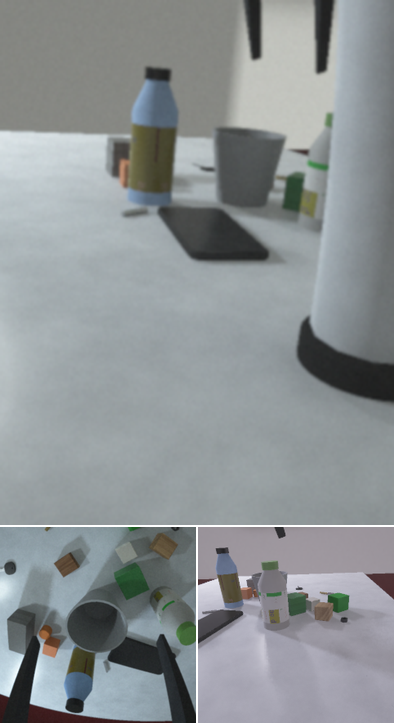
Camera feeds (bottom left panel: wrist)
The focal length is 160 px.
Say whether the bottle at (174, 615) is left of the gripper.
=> no
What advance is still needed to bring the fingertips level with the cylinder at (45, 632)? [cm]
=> 12.1
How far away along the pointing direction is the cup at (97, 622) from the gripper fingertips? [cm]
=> 12.5
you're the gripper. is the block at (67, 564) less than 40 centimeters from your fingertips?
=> yes
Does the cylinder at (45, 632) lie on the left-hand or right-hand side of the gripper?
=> left
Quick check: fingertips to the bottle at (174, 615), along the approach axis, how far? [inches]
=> 2.3
